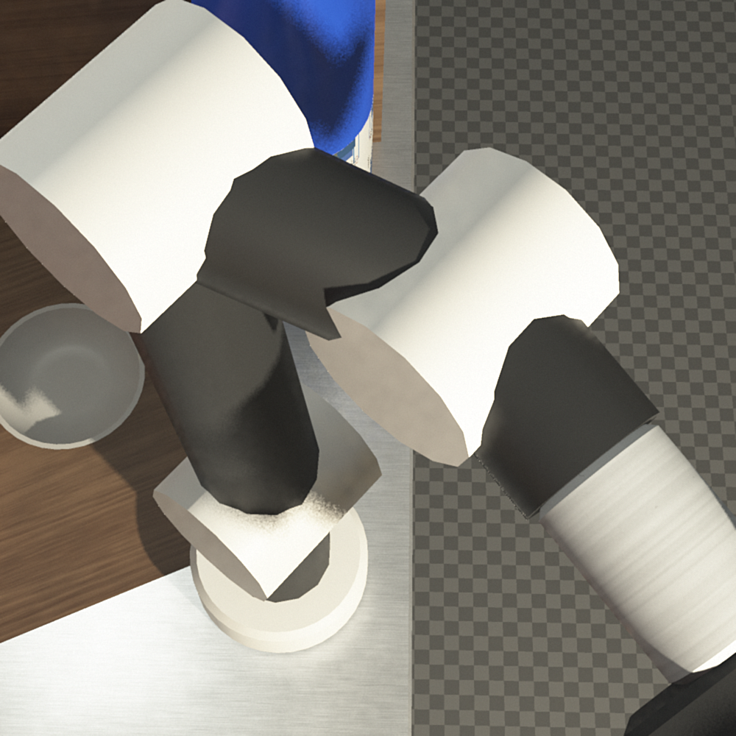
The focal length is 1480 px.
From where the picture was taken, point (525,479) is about 18.6 inches away.
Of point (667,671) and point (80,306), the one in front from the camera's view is point (667,671).
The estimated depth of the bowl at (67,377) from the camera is 34.5 inches.
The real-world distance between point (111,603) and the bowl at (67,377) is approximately 5.5 inches.
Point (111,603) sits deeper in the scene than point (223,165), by 14.6 inches.
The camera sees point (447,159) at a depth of 71.1 inches.
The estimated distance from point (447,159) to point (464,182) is 52.5 inches.
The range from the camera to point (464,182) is 19.2 inches.
